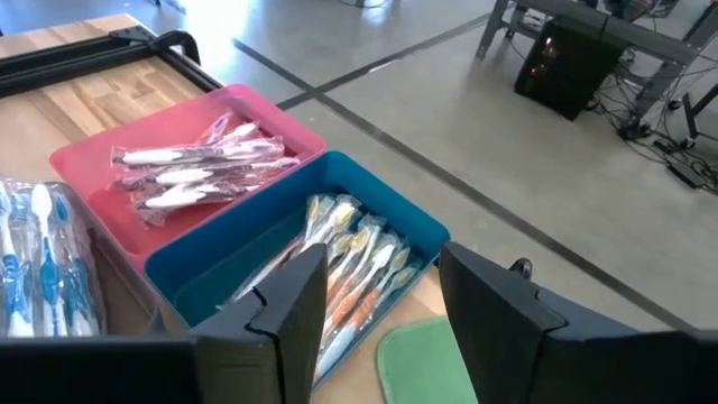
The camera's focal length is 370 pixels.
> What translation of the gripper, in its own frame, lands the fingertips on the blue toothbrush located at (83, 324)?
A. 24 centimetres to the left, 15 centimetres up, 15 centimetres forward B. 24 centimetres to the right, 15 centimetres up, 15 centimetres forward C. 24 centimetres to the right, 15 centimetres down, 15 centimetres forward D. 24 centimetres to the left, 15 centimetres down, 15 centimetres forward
D
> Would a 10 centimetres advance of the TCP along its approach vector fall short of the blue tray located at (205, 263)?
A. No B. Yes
B
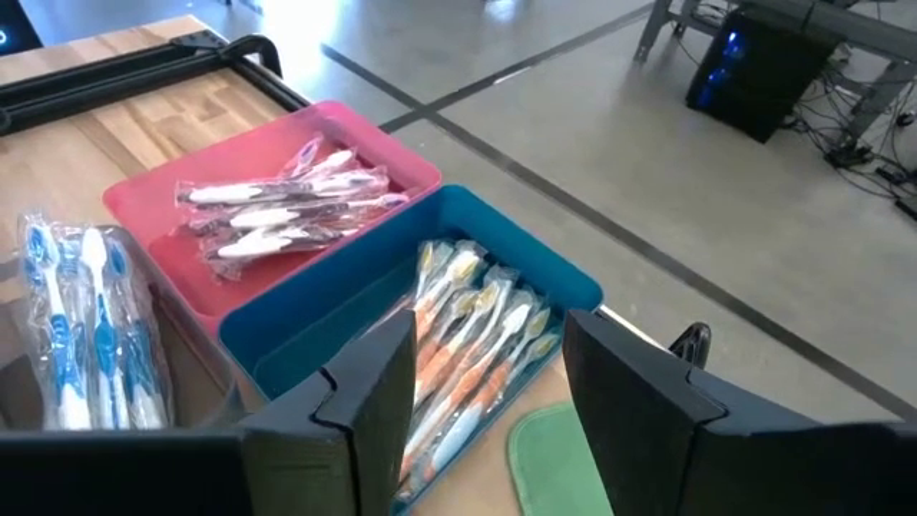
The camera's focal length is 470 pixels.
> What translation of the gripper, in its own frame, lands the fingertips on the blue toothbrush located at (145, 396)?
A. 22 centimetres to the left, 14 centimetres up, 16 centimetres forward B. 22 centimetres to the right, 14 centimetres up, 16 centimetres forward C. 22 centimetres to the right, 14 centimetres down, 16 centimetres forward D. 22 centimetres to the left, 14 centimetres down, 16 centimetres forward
D
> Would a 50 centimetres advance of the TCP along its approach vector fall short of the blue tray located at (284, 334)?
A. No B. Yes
A
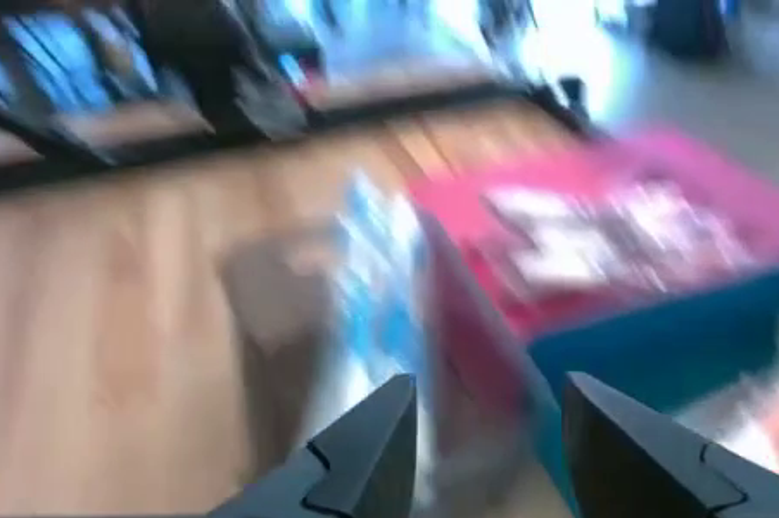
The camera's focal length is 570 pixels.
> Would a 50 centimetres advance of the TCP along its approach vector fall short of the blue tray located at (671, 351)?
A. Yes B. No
B
